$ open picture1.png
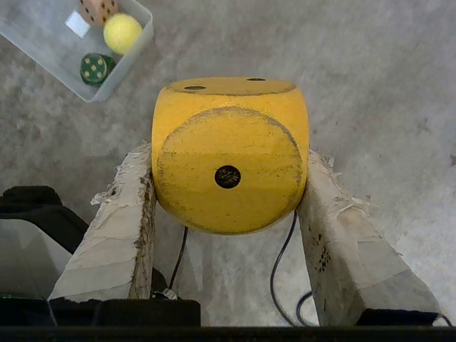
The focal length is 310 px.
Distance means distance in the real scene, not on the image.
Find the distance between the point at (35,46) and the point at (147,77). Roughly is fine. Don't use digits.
Twenty-two centimetres

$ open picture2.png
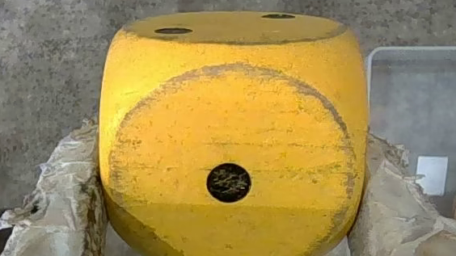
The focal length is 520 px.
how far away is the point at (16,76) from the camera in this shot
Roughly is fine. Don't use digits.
Fifty-four centimetres

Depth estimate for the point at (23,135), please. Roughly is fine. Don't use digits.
Fifty-four centimetres

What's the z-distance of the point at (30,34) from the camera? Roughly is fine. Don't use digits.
Fifty-three centimetres

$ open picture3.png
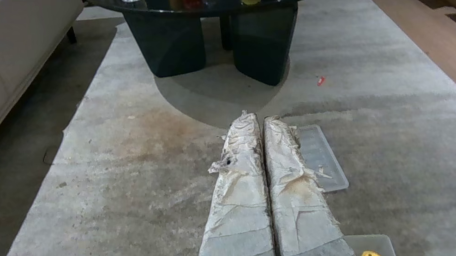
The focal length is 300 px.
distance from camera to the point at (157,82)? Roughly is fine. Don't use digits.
One hundred thirty-two centimetres

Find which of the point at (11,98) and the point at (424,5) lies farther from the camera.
The point at (424,5)

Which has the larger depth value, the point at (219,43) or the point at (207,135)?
The point at (219,43)

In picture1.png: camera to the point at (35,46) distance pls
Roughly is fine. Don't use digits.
Fifty-four centimetres

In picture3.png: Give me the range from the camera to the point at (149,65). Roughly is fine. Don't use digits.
One hundred thirty-one centimetres

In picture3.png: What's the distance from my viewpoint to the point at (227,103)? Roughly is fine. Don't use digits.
One hundred eighteen centimetres

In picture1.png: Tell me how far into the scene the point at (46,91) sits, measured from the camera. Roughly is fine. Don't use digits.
Fifty-five centimetres

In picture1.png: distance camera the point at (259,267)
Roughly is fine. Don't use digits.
Sixty-one centimetres

